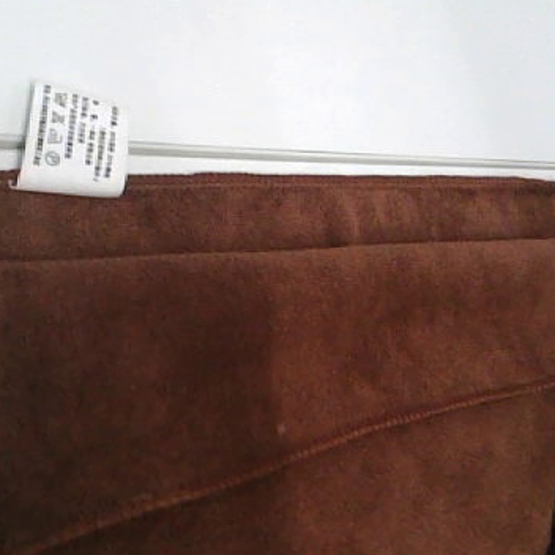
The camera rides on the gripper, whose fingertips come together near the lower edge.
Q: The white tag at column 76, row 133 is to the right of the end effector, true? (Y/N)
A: N
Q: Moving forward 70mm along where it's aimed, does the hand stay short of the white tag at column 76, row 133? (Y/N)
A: Y
